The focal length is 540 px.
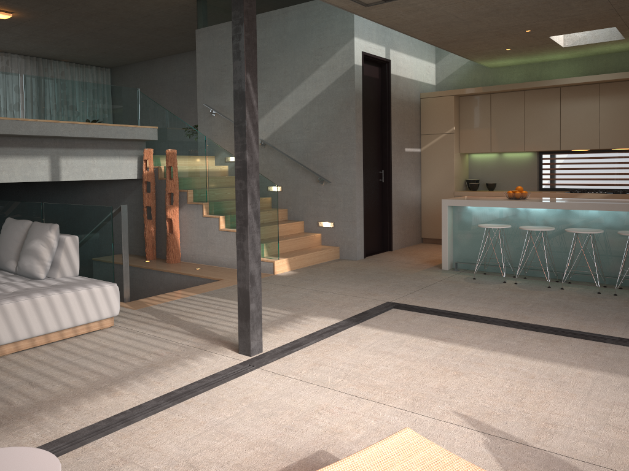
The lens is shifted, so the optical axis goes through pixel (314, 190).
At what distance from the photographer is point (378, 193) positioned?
27.7 ft

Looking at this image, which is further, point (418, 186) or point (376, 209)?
point (418, 186)

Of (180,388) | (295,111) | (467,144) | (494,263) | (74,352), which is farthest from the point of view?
(467,144)

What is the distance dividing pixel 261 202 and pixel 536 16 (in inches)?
153

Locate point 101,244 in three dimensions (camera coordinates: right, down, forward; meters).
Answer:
(-2.13, 0.54, 5.43)

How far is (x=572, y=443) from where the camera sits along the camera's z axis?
8.57 feet

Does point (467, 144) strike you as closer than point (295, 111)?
No

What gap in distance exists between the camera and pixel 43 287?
170 inches

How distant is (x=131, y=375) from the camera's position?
11.5 ft

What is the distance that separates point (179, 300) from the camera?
5.51 metres

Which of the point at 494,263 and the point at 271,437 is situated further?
the point at 494,263

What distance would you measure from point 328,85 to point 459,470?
21.3 ft

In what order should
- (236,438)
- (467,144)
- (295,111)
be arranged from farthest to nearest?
(467,144) → (295,111) → (236,438)

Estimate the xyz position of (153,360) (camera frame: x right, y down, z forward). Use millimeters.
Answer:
(-1119, 1188, 3767)

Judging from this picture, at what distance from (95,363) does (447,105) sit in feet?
22.7

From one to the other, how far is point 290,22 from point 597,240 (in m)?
5.20

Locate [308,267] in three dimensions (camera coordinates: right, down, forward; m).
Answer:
(-0.08, 1.03, 7.25)

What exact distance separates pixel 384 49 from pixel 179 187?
12.2 ft

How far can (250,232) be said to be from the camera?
3.79 meters

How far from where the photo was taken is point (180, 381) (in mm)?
3390

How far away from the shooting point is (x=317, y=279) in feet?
21.0

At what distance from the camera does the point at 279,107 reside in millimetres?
8454

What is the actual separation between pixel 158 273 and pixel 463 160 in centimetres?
527
